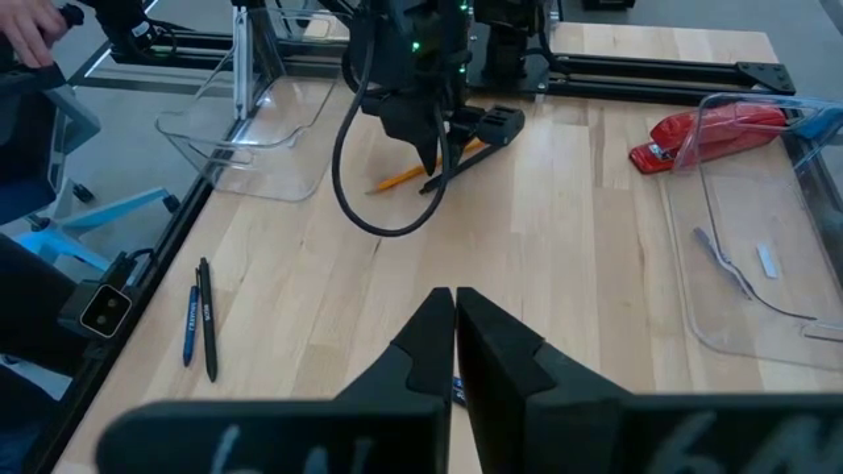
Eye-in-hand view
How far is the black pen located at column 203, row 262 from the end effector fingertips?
44.7 centimeters

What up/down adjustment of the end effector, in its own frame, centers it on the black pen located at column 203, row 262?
14.1 centimeters down

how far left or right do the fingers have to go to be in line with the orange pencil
3.7 centimeters left

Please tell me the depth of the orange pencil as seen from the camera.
53.3 centimeters

